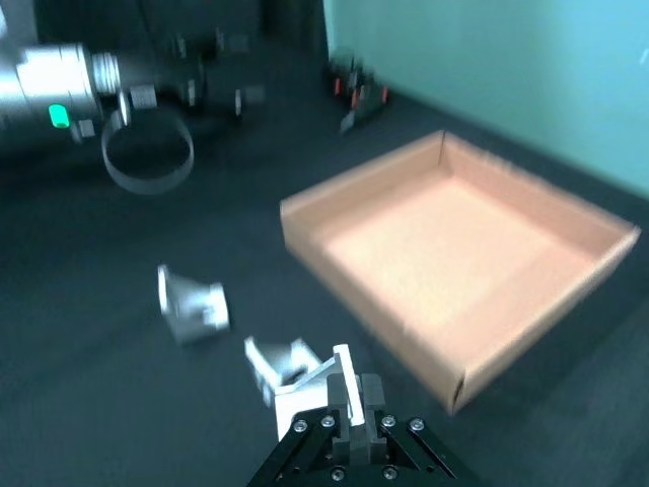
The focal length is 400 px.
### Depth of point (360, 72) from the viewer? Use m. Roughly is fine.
0.55

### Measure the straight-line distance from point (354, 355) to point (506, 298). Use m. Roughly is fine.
0.13

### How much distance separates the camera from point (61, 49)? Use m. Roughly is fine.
0.34

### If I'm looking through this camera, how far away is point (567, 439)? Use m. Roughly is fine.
0.23

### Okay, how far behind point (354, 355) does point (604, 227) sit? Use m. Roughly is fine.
0.04

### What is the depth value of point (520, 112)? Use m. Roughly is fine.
0.76

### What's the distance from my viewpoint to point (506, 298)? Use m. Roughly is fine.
0.31

